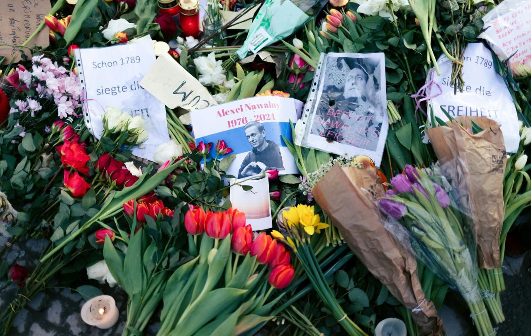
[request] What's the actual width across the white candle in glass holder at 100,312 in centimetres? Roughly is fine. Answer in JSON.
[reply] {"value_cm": 7}
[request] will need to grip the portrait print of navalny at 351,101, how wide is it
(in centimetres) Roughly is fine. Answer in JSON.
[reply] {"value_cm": 23}
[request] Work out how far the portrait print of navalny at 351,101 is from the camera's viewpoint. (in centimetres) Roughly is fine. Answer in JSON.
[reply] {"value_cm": 131}
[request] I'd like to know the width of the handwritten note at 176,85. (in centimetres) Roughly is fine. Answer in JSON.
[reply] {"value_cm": 11}
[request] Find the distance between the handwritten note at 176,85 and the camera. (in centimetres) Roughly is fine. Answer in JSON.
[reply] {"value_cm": 138}
